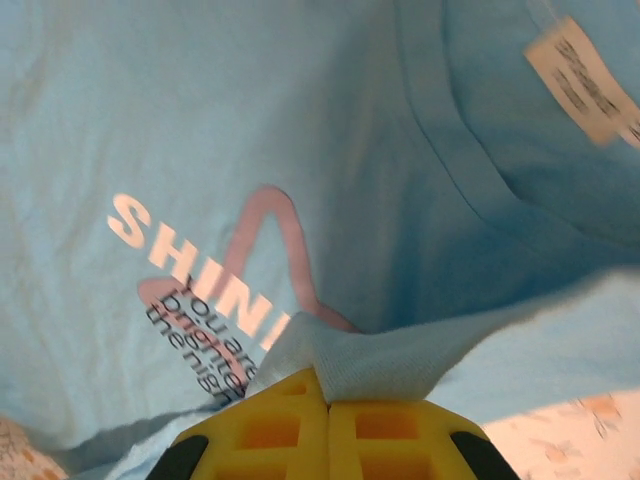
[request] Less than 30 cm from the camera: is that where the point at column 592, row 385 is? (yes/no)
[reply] yes
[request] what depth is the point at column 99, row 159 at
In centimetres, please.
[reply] approx. 22 cm
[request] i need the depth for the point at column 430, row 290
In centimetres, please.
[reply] approx. 18 cm
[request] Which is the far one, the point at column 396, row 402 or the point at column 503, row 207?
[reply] the point at column 503, row 207
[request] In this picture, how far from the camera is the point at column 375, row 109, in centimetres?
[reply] approx. 16 cm
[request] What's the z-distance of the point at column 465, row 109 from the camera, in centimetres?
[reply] approx. 15 cm
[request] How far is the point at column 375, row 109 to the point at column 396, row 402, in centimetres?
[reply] approx. 12 cm
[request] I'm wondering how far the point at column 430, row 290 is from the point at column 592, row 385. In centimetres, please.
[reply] approx. 8 cm
